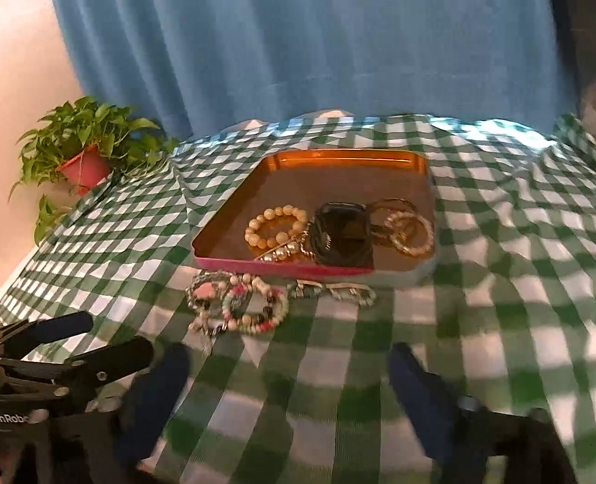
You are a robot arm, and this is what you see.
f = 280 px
Is the pink outer wall seen at (259,268) less than 0.2 m from the camera? Write 1 for yes and 0 for no.
=> 0
Pick the nearer of the green-and-white checked cloth seen at (520,278) and the red pot seen at (85,170). Reply in plain English.
=> The nearer one is the green-and-white checked cloth.
What depth would a depth sensor at the camera report for pixel (151,262)? Reply in plain English.
=> About 0.306 m from the camera.
Estimate the distance between the camera and pixel (442,264). Reply in plain English.
=> Roughly 0.216 m.
I wonder if pixel (248,422) is further away from the camera than pixel (330,127). Write 1 for yes and 0 for no.
=> 0
Give me the depth of pixel (100,374). Reply in plain English.
=> 0.094 m or so.
how far away is pixel (335,94) from the camera in this shot
Reply in plain English.
=> 0.572 m.
What is the direct line distance between the green-and-white checked cloth seen at (520,278) and the red pot seen at (85,170)? Reply in plain English.
=> Best guess: 0.837 m.
